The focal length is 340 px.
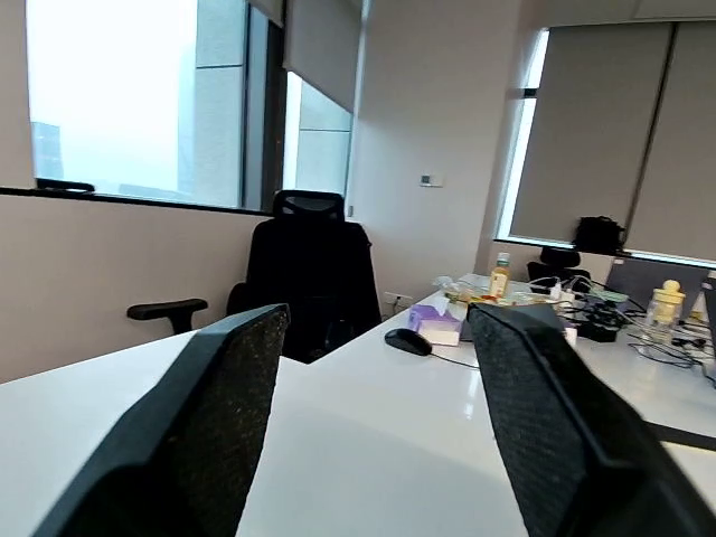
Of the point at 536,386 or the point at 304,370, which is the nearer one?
the point at 536,386

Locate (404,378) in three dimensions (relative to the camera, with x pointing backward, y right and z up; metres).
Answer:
(-0.566, 0.057, -0.147)

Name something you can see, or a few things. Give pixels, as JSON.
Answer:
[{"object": "black office chair", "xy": [310, 269]}]

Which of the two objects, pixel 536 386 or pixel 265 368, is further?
pixel 265 368

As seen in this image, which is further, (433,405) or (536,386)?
(433,405)

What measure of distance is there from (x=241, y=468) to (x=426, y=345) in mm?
630

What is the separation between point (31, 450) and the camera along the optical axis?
310mm

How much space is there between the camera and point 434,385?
0.557 meters

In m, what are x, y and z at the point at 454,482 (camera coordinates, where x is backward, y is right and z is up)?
(-0.348, 0.086, -0.196)

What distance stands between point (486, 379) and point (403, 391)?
0.455 meters

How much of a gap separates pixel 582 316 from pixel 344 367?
36.21 inches

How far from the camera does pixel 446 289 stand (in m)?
1.210

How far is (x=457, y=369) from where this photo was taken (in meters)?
0.633

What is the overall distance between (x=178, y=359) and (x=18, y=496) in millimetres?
345

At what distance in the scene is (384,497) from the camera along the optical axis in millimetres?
317

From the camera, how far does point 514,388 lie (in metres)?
0.073

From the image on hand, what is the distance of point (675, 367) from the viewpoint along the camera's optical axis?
0.803 m

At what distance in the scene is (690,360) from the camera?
849mm
